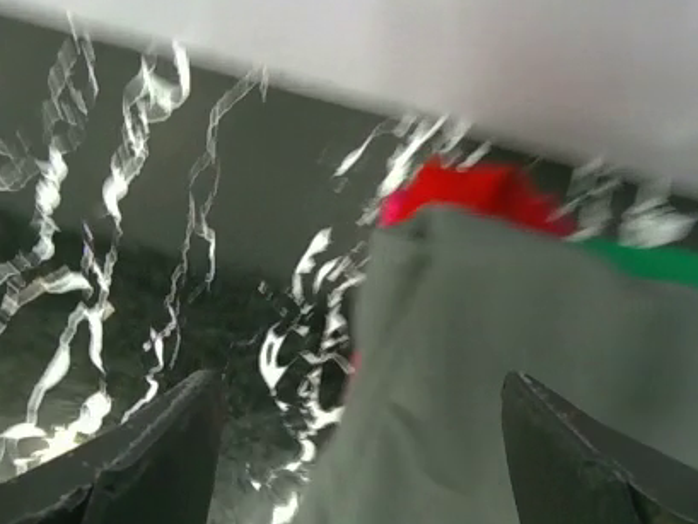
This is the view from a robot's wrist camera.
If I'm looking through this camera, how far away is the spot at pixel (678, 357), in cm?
About 20.5 cm

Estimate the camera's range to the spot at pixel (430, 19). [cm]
About 25.5 cm

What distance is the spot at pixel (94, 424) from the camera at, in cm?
About 31.6 cm

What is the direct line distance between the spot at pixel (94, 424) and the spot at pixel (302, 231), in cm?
About 13.5 cm

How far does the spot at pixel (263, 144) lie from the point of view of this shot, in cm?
About 33.9 cm

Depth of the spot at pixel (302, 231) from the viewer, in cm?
About 32.9 cm

